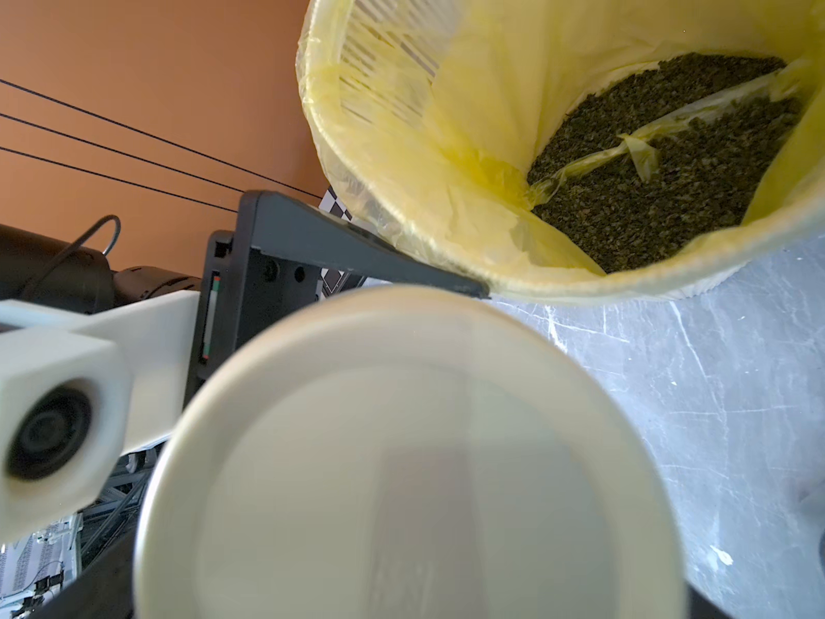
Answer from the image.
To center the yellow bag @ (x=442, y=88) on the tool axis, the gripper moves 4.7 cm to the right and 10.6 cm up.
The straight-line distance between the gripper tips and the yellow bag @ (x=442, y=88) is 27.1 cm.
